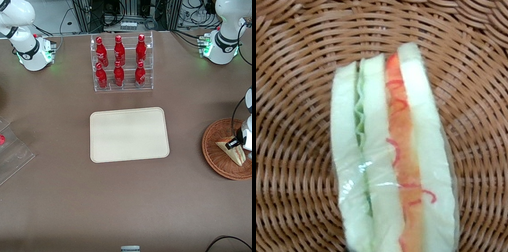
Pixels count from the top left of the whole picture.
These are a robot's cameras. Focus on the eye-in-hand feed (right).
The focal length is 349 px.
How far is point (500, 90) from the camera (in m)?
0.211
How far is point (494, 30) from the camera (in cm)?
20.1
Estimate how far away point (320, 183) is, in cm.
21.9
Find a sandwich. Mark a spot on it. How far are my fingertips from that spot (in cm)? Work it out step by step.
Where the fingertips would meet: pixel (404, 249), depth ~ 16.3 cm
Sandwich: pixel (397, 197), depth ~ 13.7 cm
Forward = object depth - fingertip depth = 13.7 - 16.3 = -2.6 cm
Right of the fingertips ~ -0.1 cm
Down from the fingertips ~ -2.9 cm
Straight-line distance = sqrt(forward**2 + right**2 + down**2) = sqrt((-2.6)**2 + (-0.1)**2 + (-2.9)**2) = 3.9 cm
